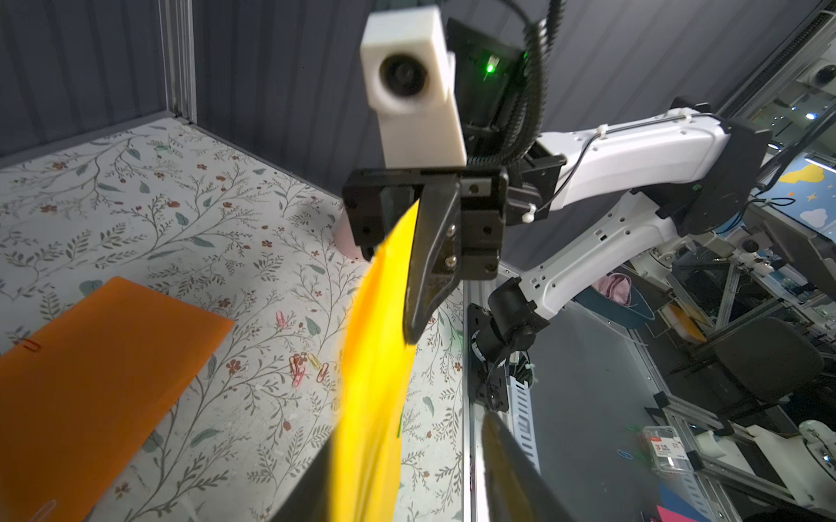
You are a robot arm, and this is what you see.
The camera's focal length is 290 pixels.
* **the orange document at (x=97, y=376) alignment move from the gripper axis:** 32.2cm left / 14.2cm down.
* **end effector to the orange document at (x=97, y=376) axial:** 15.1cm.
